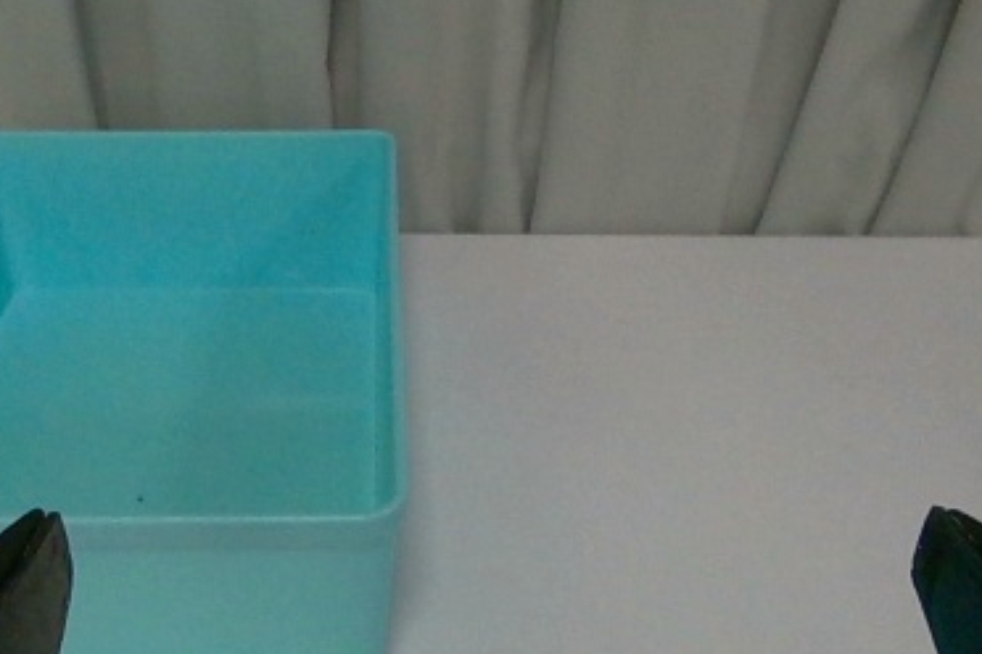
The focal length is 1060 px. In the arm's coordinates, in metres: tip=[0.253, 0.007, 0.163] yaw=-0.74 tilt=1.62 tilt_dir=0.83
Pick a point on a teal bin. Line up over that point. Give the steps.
Teal bin: at (215, 407)
Spot straight below the gripper: below the image
Gap right in the image ≈ -0.087 m
Gap up in the image ≈ 0.368 m
Image right, in the arm's axes = (cos(yaw), sin(yaw)) = (cos(-0.74), sin(-0.74)) = (0.738, -0.674)
Image up, in the arm's axes = (-sin(yaw), cos(yaw)) = (0.674, 0.738)
Move = gap right × image right + gap up × image up = -0.087 × (0.738, -0.674) + 0.368 × (0.674, 0.738) = (0.184, 0.330) m
Target = tip + move = (0.253, 0.007) + (0.184, 0.330) = (0.437, 0.337) m
Distance to move = √(0.184² + 0.330²) = 0.378 m
Lined up before the move (within 0.02 m)? 0.378 ≥ 0.02, so no
